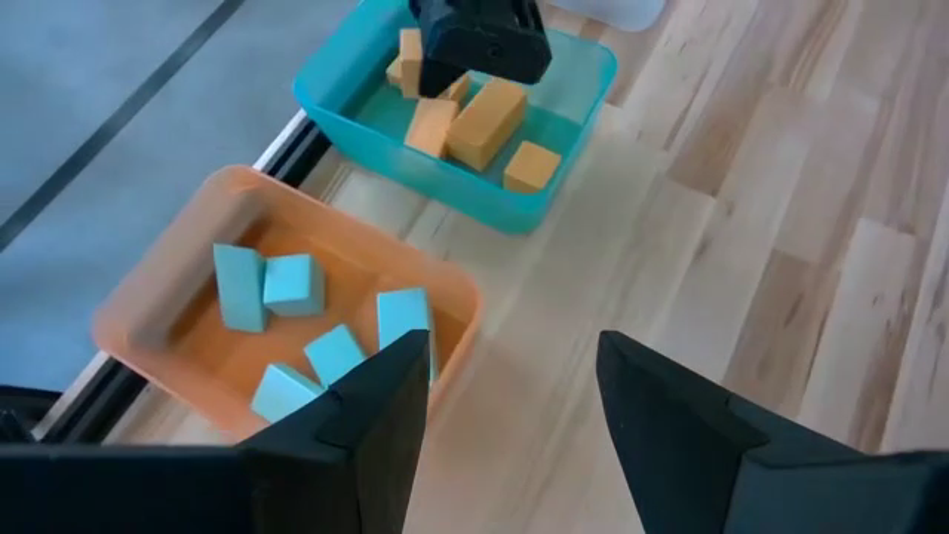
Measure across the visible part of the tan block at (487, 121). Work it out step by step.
Real span ≈ 3.5 cm
Edges: (467, 106), (507, 137)
Apparent span = √((507 − 467)² + (137 − 106)²) = 51 px
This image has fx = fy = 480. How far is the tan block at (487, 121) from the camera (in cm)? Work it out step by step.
Depth = focal length × real span ÷ apparent span = 480 × 3.5 ÷ 51 = 32.9 cm
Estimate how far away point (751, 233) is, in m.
0.321
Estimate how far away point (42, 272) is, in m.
1.337
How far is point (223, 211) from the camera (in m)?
0.303
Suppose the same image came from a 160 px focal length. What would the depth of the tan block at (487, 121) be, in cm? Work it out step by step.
Depth = focal length × real span ÷ apparent span = 160 × 3.5 ÷ 51 = 11.0 cm
